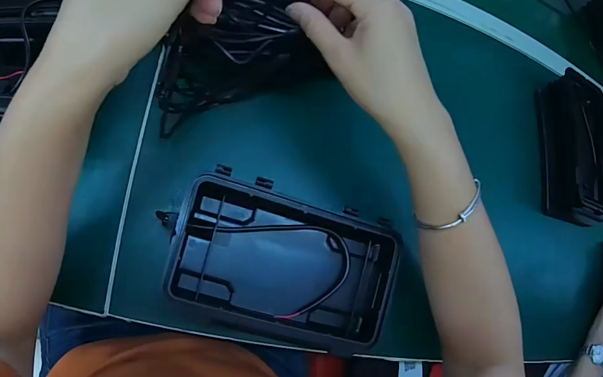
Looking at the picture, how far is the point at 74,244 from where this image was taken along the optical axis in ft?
1.003

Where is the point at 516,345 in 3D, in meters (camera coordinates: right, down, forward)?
(0.186, 0.121, 0.268)

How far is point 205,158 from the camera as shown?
344mm

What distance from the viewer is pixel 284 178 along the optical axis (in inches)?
14.25

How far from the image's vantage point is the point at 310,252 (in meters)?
0.321

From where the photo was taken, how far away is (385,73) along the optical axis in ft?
0.789

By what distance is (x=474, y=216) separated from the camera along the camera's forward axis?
0.266 m

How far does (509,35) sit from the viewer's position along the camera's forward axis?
0.457 m

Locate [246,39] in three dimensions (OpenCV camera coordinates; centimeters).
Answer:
(-4.5, -13.6, 33.3)

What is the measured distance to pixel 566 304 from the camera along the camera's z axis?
1.380 feet

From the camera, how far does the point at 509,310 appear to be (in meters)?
0.268

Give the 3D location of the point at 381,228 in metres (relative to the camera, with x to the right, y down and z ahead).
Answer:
(0.066, 0.031, 0.309)
